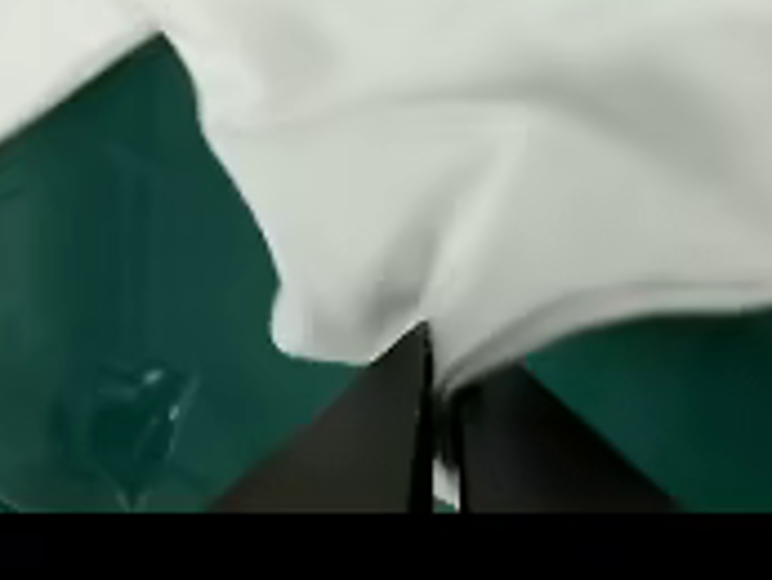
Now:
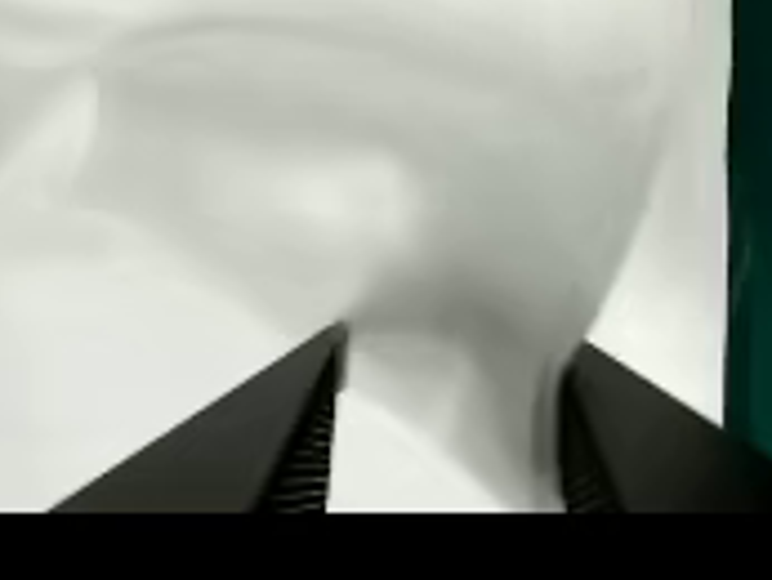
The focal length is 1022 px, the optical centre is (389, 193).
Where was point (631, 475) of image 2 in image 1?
on the gripper
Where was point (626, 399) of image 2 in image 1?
on the gripper
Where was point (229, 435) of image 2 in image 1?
on the gripper
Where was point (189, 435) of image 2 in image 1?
on the gripper
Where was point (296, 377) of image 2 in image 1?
on the gripper
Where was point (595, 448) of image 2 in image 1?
on the gripper
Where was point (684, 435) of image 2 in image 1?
on the gripper
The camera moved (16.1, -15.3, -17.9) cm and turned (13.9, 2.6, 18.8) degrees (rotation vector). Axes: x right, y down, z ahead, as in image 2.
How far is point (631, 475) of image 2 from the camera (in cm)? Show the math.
Same point in image 1: it moves with the camera, so can't triangulate
Depth ≈ 11.8 cm
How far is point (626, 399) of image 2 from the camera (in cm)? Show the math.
Same point in image 1: it moves with the camera, so can't triangulate
Depth ≈ 13.2 cm
